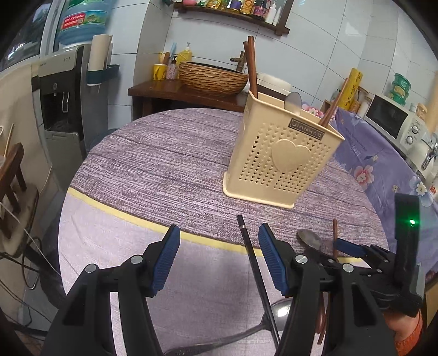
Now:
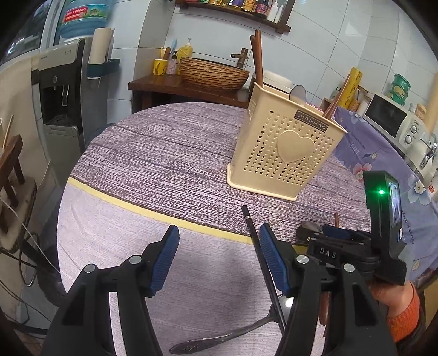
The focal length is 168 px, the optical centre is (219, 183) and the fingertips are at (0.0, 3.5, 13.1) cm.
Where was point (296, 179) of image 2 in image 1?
[292, 187]
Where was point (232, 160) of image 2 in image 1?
[228, 169]
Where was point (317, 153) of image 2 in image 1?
[313, 161]
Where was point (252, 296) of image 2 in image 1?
[245, 305]
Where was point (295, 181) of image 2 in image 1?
[291, 189]
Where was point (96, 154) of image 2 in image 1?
[95, 164]
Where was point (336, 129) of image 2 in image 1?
[333, 136]
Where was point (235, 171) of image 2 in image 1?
[231, 180]
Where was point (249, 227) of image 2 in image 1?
[244, 236]
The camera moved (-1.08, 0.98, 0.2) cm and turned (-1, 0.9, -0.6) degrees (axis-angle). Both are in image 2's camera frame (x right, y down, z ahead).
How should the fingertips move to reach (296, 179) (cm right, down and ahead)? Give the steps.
In image 1: (292, 187)
Lens distortion: small
Without the rotation = (292, 187) rotated by (1, -0.9, 0.6) degrees = (289, 185)
Parallax in x = 289 - 296 = -7 px, too small to triangulate
Estimated depth: about 24.9 cm
Right of the camera: about 12.2 cm
Down from the camera: about -0.7 cm
Offset = (right, down, depth) - fingertips = (12.2, -0.7, 24.9) - (0.0, 3.5, 13.1) = (12.2, -4.2, 11.8) cm
Would the fingertips close on that exact spot? no
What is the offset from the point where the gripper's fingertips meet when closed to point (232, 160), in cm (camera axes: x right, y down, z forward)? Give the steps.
In image 1: (228, 169)
Lens distortion: small
Without the rotation = (228, 169) rotated by (1, -0.9, 0.6) degrees = (226, 166)
Parallax in x = 226 - 232 = -6 px, too small to triangulate
Estimated depth: about 27.9 cm
Right of the camera = (x - centre x) * depth / focal length = (232 - 219) * 27.9 / 168 = 2.2 cm
Down from the camera = (y - centre y) * depth / focal length = (160 - 183) * 27.9 / 168 = -3.8 cm
Offset = (right, down, depth) - fingertips = (2.2, -3.8, 27.9) - (0.0, 3.5, 13.1) = (2.2, -7.3, 14.8) cm
Would the fingertips close on that exact spot? no
